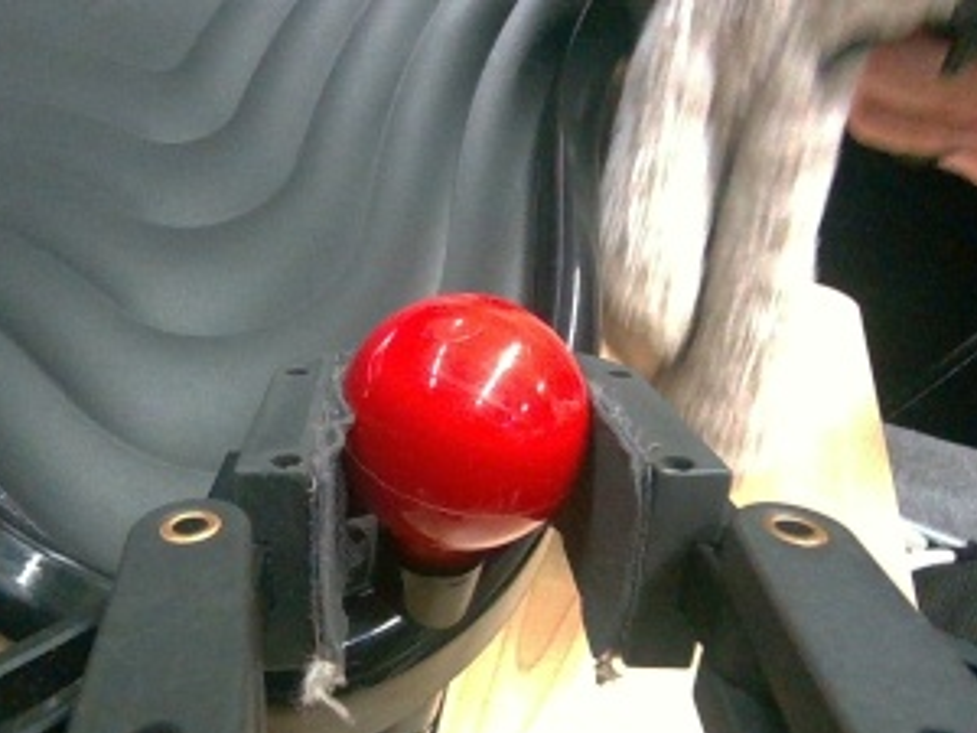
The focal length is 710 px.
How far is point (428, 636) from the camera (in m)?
0.097
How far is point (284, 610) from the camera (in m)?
0.079
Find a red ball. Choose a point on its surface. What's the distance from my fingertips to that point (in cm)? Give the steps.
Where the fingertips would meet: at (444, 438), depth: about 11.4 cm
Red ball: at (467, 399), depth: about 8.3 cm
Ahead = object depth - fingertip depth = 8.3 - 11.4 = -3.1 cm
Right of the fingertips: about 0.0 cm
Down from the fingertips: about -0.7 cm
Distance = sqrt(ahead^2 + right^2 + down^2) = sqrt((-3.1)^2 + 0.0^2 + (-0.7)^2) = 3.2 cm
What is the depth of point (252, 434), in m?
0.084
